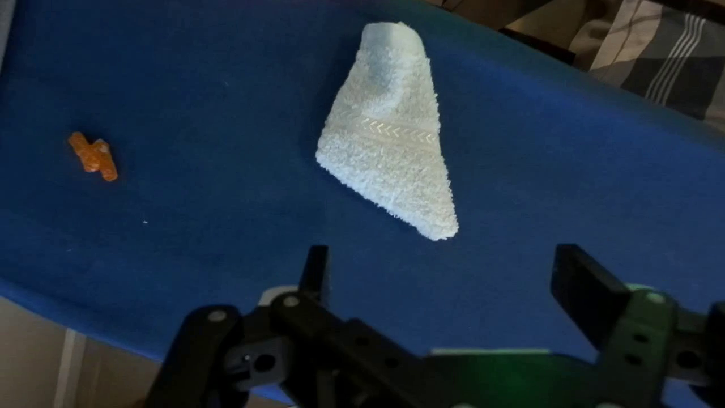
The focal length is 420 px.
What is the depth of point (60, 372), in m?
1.268
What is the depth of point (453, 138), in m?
0.323
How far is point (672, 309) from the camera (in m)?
0.112
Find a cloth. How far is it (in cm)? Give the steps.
Position in the image: (391, 130)
Edges: (361, 36), (390, 214)
Size in pixels = √((390 - 361)² + (214 - 36)²) = 180 px
Actual size ≈ 13.4 cm
Depth = focal length × actual size / size in pixels = 420 × 13.4 / 180 = 31.3 cm
